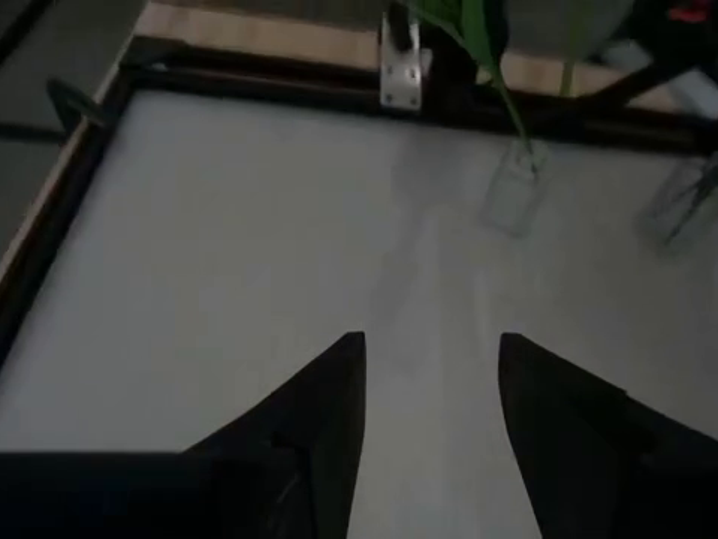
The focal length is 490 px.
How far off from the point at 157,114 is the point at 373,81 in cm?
25.6

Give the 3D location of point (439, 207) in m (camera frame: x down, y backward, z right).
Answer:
(-0.067, -0.523, 0.088)

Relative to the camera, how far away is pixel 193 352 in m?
0.407

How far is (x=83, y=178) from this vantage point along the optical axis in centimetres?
48.5

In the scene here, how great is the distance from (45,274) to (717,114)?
2.665ft

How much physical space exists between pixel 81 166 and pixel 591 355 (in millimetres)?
521

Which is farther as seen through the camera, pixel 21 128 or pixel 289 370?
pixel 21 128

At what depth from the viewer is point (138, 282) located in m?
0.439

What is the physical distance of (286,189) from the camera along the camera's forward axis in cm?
51.6

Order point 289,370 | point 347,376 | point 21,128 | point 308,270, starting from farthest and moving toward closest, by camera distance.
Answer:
point 21,128
point 308,270
point 289,370
point 347,376

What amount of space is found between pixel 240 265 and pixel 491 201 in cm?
26.2

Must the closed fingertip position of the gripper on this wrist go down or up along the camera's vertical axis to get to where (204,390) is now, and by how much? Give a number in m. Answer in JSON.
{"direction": "down", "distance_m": 0.075}

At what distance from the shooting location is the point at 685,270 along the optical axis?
1.660 ft

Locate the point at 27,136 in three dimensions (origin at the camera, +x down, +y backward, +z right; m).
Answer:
(-0.440, -1.679, -1.096)

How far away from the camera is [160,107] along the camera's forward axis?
56.5 centimetres

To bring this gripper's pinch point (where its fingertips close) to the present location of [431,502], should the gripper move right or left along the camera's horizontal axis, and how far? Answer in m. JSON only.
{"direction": "right", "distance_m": 0.036}

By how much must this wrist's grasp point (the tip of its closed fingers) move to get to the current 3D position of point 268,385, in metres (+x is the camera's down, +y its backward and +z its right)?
(0.074, -0.288, -0.090)

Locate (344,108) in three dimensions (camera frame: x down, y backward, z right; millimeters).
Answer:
(-193, -585, -16)

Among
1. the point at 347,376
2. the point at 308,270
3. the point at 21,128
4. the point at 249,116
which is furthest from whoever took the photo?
the point at 21,128

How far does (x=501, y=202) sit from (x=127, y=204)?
1.209 ft

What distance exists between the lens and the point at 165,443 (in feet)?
1.197

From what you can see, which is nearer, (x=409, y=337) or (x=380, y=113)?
(x=409, y=337)

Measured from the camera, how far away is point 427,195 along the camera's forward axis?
53.0 cm

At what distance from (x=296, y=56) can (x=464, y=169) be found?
27.3cm

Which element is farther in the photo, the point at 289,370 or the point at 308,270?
the point at 308,270

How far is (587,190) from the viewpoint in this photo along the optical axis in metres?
0.559

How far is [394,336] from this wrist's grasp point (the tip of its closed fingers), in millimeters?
326
